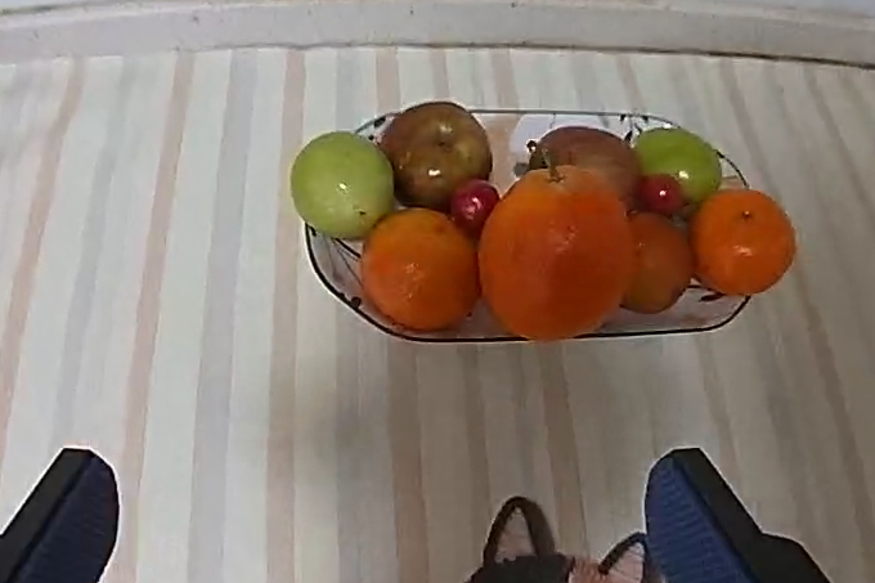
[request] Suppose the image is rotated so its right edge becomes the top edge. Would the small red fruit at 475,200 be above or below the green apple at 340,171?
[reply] above
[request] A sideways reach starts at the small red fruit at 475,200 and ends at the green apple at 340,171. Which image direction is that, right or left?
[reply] left
